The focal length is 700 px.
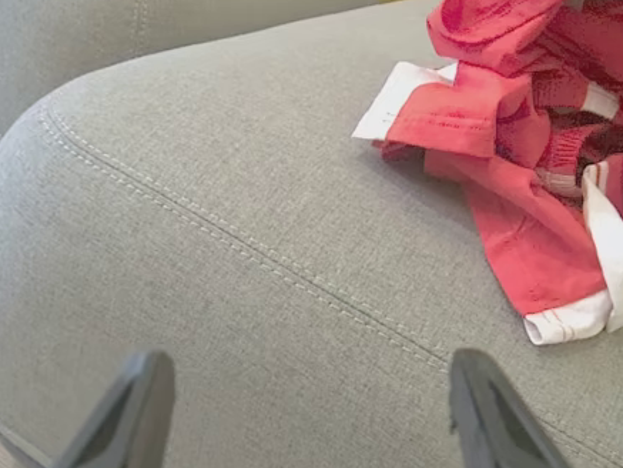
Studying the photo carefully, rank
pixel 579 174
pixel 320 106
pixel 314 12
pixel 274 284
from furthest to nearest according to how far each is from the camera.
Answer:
pixel 314 12 > pixel 320 106 > pixel 579 174 > pixel 274 284

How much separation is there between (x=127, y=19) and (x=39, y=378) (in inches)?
15.22

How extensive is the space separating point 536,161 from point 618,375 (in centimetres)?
12.9

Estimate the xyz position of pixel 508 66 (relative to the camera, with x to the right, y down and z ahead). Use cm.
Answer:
(10.4, -8.9, 37.7)

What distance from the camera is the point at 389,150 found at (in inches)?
15.77

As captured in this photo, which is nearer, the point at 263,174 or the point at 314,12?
the point at 263,174

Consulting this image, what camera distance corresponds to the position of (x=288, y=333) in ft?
1.12

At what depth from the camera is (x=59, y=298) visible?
0.40 metres

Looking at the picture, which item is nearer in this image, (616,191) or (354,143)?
(616,191)

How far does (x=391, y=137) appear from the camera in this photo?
379mm

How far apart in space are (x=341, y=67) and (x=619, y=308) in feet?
0.89

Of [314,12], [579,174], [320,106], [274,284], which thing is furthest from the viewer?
[314,12]

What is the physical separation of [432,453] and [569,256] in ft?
0.39

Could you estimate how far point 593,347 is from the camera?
33.9cm

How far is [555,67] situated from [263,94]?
175mm

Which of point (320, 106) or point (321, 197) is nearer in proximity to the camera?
point (321, 197)

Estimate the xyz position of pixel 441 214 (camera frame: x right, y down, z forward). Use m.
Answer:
(0.070, -0.010, 0.380)

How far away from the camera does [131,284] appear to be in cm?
37.3

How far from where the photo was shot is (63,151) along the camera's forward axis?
40.0 cm

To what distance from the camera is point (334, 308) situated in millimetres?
339

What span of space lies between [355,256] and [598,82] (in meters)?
0.18

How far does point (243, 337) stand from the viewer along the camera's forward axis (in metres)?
0.35

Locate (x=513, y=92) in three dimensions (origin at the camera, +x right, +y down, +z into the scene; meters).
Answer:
(0.103, -0.072, 0.361)
